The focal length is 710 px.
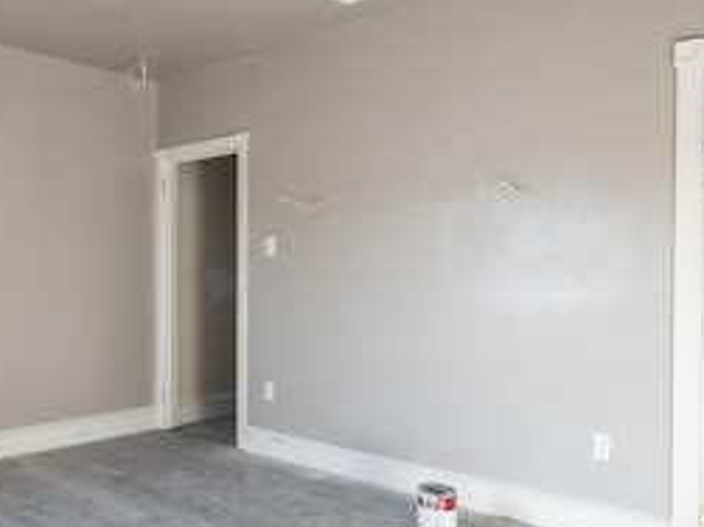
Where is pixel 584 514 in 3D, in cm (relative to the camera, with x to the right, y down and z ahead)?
(99, 114, 351)

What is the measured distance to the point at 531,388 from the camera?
366cm

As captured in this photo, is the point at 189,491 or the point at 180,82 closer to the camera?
the point at 189,491

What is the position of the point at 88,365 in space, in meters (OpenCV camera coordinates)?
(-1.90, 0.73, 4.76)

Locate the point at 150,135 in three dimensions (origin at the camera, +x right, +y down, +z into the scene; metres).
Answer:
(-1.58, -0.98, 5.22)

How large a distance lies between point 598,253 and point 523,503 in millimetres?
1247

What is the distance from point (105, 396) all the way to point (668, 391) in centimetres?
347

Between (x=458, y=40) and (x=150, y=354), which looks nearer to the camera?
(x=458, y=40)

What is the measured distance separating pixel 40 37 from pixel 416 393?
122 inches

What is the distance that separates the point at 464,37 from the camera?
3.86 m

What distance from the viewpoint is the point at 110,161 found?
4926 mm

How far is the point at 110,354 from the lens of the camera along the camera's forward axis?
16.1 feet

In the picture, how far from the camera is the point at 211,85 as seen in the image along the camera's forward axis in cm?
493

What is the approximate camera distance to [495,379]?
376 centimetres

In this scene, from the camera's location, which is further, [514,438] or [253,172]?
[253,172]

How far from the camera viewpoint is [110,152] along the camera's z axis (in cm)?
493

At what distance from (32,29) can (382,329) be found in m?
2.74

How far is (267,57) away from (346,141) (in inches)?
34.6

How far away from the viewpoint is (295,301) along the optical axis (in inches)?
178

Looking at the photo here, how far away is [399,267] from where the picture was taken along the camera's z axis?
13.4ft

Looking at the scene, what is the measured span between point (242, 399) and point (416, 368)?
1.35 m
